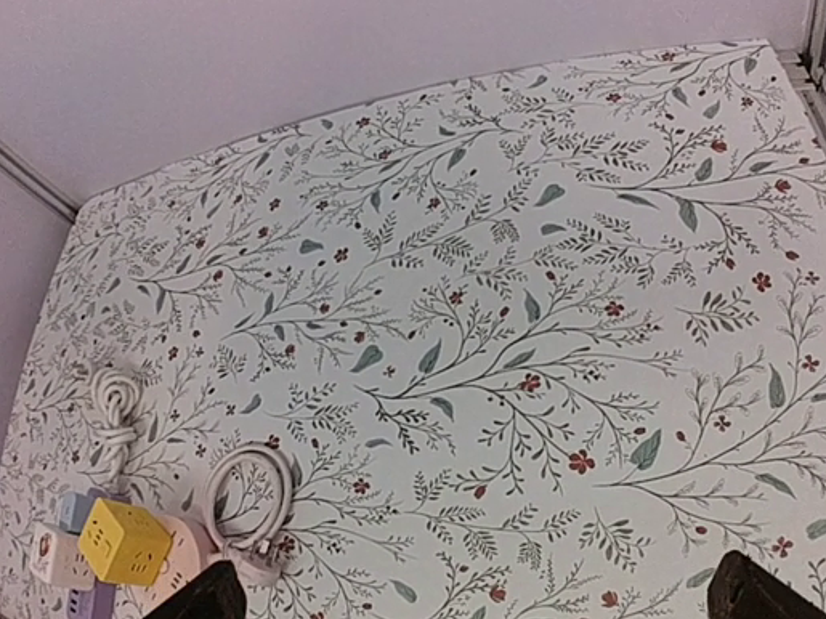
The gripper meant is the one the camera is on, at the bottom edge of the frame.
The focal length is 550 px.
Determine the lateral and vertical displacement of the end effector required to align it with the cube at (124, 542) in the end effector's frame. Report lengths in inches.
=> Move the gripper 11.7 inches to the left and 9.8 inches down.
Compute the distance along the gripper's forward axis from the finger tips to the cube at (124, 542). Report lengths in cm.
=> 20.0 centimeters forward.
